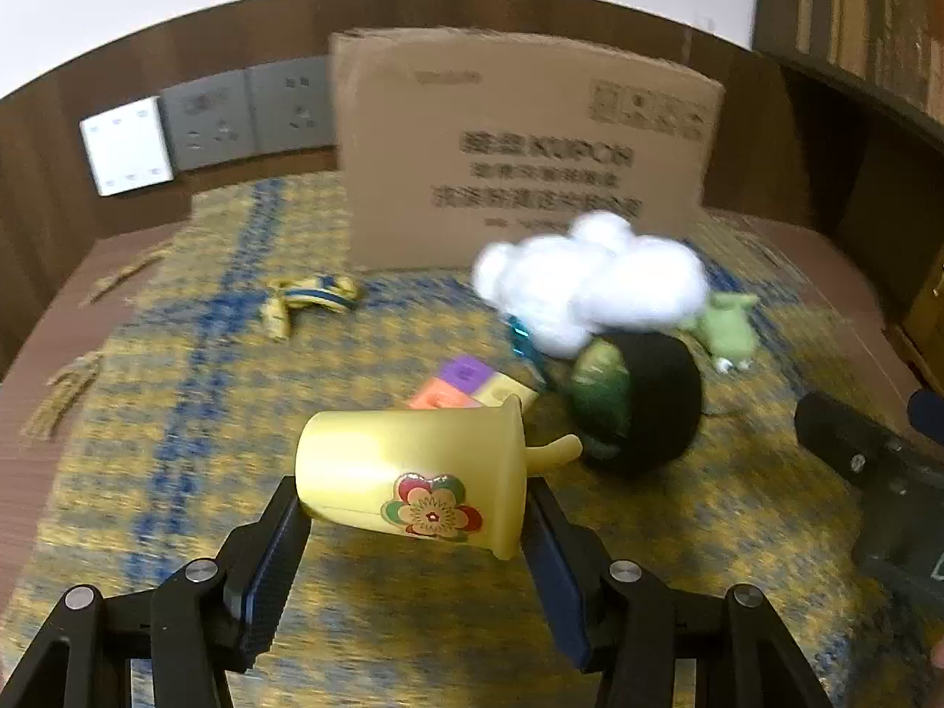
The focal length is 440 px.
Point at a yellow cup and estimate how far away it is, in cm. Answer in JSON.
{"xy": [443, 475], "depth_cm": 9.4}
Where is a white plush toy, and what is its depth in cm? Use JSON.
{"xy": [591, 280], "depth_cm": 16.1}
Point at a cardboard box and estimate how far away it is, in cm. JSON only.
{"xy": [471, 140], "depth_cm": 21.7}
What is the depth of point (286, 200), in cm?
36.9
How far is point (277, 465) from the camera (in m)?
0.18
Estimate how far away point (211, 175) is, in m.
0.36
